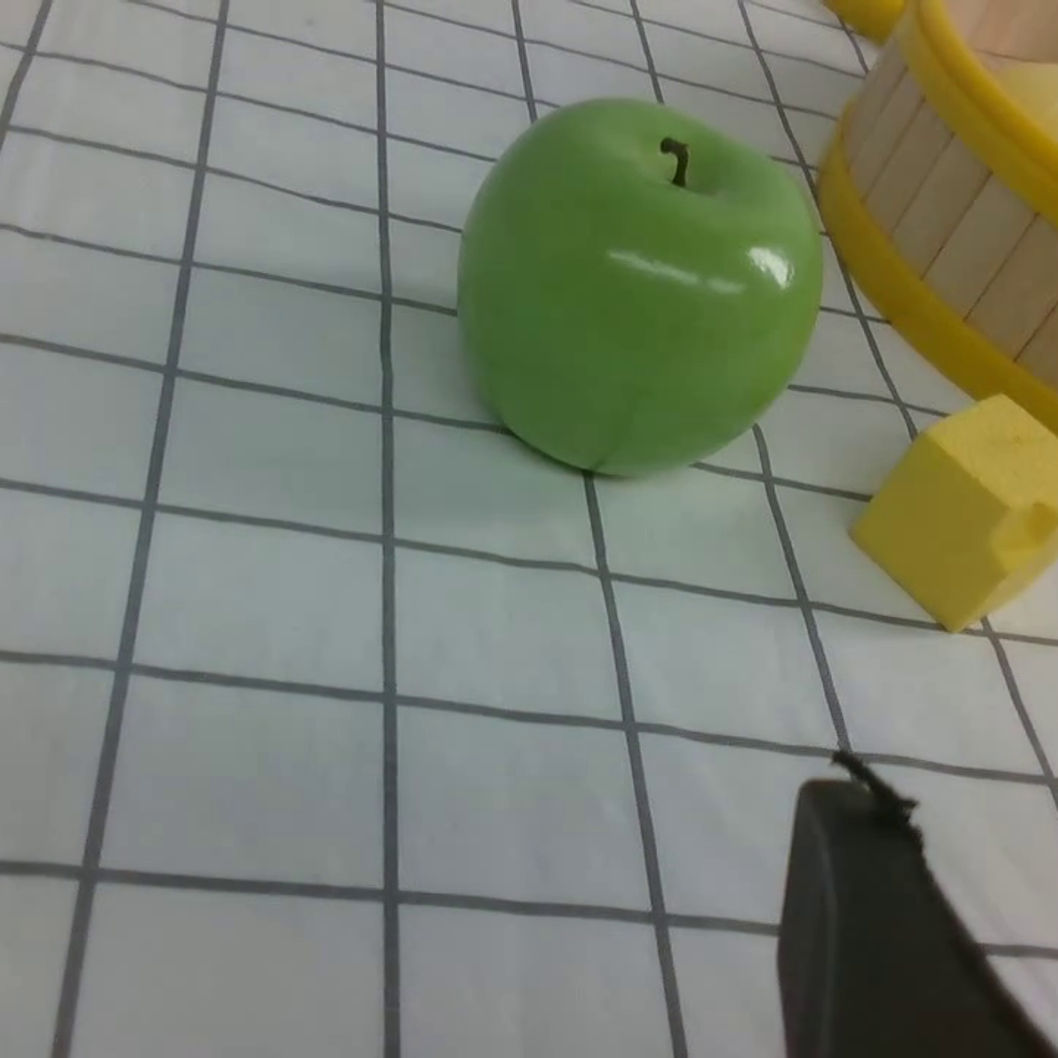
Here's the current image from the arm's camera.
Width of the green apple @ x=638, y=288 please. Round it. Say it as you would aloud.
Eight centimetres
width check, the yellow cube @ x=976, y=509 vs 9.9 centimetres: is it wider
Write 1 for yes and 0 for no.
0
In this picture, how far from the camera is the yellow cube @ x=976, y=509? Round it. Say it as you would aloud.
Twenty-nine centimetres
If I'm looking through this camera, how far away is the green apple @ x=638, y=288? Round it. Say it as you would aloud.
Twenty-six centimetres
